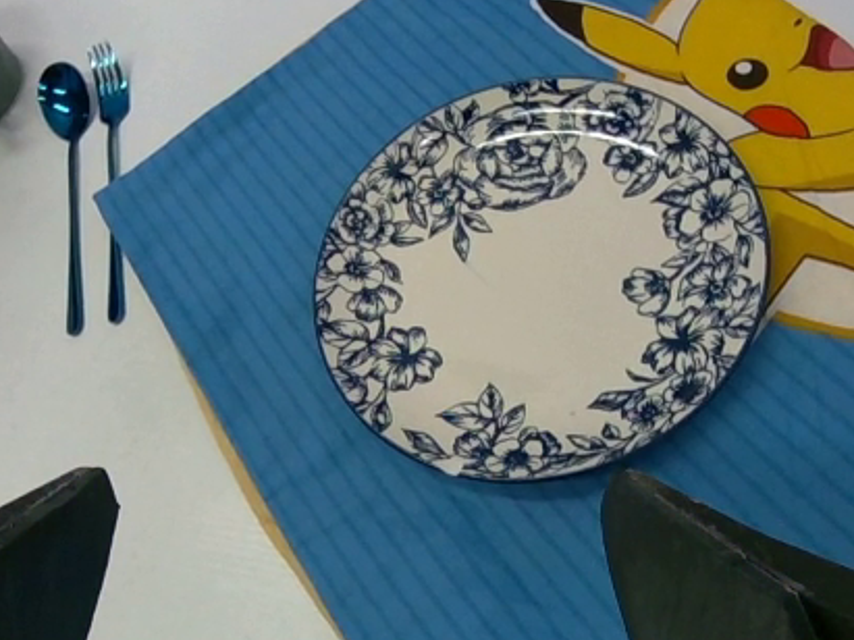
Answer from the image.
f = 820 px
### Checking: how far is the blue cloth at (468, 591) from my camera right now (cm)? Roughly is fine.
36 cm.

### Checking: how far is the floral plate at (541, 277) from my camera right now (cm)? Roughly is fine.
40 cm.

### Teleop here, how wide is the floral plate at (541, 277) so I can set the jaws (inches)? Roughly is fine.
8 in.

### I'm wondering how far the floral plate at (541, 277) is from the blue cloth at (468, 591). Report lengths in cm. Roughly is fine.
15 cm.

